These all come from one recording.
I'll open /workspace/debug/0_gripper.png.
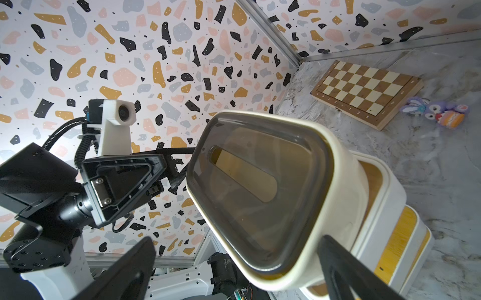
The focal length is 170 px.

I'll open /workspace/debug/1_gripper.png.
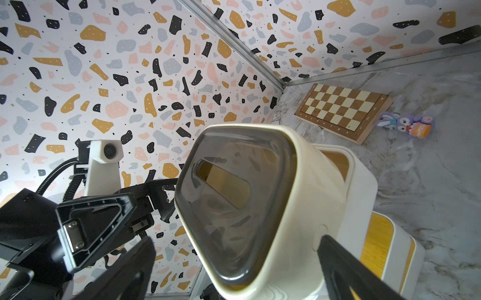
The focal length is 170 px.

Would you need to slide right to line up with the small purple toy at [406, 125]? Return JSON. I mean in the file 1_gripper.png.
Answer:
{"answer": true}
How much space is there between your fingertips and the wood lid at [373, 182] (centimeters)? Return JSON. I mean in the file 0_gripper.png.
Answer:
{"answer_cm": 11.7}
